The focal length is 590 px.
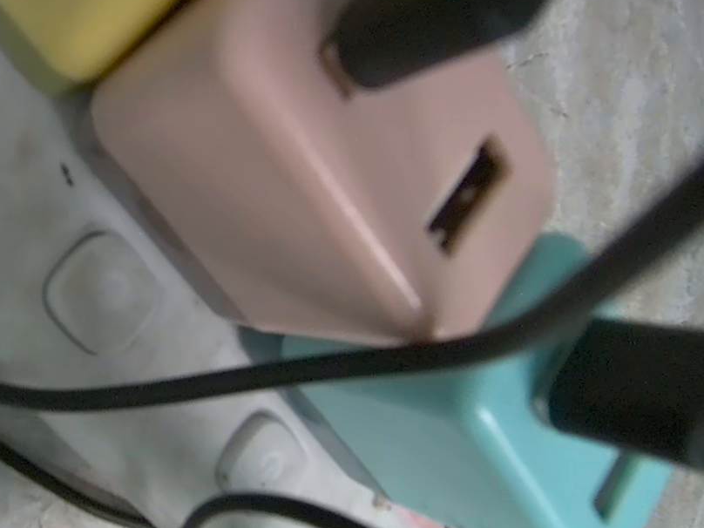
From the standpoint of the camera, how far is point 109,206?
0.08 meters

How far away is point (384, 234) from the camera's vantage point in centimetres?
5.7

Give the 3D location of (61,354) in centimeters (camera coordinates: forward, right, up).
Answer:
(7.8, -4.2, -1.2)

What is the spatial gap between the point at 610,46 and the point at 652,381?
18.6cm

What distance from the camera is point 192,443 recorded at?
3.70 inches

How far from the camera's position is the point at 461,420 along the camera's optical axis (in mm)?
69

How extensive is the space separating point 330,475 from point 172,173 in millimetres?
71

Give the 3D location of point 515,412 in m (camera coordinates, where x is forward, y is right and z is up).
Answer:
(0.071, 0.016, -0.015)

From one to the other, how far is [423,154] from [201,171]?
0.02 metres

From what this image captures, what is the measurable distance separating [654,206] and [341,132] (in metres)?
0.02

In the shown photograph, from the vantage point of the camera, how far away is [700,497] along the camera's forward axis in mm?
279

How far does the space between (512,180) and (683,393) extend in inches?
0.93

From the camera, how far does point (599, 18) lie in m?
0.22

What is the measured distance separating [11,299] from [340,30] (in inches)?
2.19

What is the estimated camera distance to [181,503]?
94mm

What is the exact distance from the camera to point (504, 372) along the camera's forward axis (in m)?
0.07

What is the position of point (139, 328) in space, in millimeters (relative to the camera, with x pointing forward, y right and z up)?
(86, -33, -9)

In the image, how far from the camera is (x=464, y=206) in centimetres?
6.6
